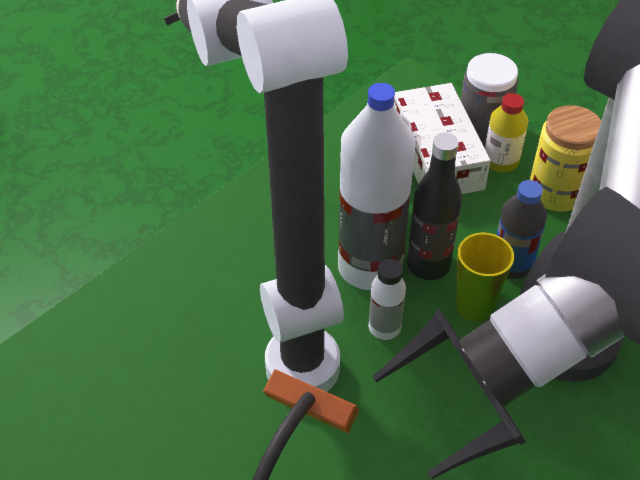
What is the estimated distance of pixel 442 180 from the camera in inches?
46.76

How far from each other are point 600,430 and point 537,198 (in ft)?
0.955

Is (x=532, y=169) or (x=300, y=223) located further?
(x=532, y=169)

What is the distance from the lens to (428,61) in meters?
2.937

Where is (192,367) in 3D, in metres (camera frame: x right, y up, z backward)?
(-0.160, -0.160, -1.228)

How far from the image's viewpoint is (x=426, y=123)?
4.670 feet

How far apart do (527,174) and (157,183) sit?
4.547 feet

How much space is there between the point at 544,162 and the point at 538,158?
0.016 metres

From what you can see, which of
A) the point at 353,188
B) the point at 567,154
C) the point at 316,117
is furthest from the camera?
the point at 567,154

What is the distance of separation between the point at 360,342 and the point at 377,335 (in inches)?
0.93

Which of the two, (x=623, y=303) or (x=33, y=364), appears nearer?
(x=623, y=303)

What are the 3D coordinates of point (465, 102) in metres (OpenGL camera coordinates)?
(0.214, 0.203, -1.443)

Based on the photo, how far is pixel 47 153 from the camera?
105.72 inches

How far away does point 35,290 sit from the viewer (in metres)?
2.385

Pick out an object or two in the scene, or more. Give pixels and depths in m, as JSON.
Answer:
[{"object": "cup", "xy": [479, 286], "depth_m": 1.203}]

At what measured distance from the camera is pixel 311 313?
108.8cm

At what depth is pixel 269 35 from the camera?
80.4 centimetres

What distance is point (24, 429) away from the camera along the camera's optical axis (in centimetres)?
117.2
